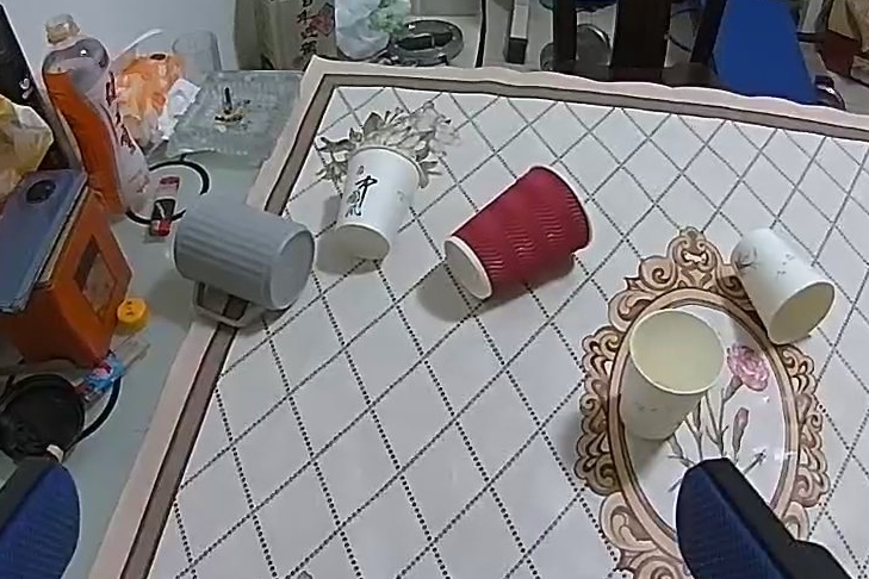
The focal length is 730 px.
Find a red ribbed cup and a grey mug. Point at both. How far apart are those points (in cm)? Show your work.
Red ribbed cup: at (535, 223), depth ≈ 60.3 cm
Grey mug: at (237, 250), depth ≈ 60.3 cm
Gap in the image plane ≈ 25.0 cm
Depth gap = 60.3 - 60.3 = 0.0 cm
Total distance = sqrt(gap in the image plane^2 + depth gap^2) = sqrt(25.0^2 + 0.0^2) = 25.0 cm
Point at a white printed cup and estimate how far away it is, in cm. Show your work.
Position in the image: (377, 201)
Edge pixels: (362, 259), (390, 149)
Size in the image = sqrt((390 - 362)^2 + (259 - 149)^2) = 114 px
Physical size ≈ 10.5 cm
Distance from the camera = focal length * physical size / size in the image = 730 * 10.5 / 114 = 67.2 cm
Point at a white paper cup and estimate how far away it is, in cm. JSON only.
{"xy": [794, 298], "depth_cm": 53.2}
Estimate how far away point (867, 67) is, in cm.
192.7
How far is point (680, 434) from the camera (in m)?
0.528
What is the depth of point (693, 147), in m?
0.752
